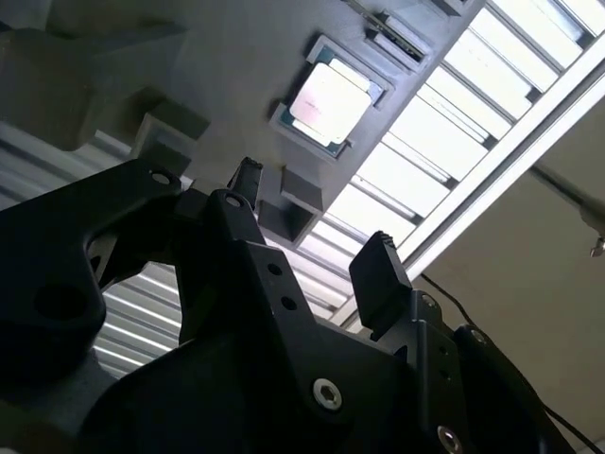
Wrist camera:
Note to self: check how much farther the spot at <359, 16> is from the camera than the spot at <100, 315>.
164 mm

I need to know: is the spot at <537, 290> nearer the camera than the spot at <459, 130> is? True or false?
false

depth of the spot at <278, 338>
68 mm

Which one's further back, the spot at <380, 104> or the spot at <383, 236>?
the spot at <380, 104>

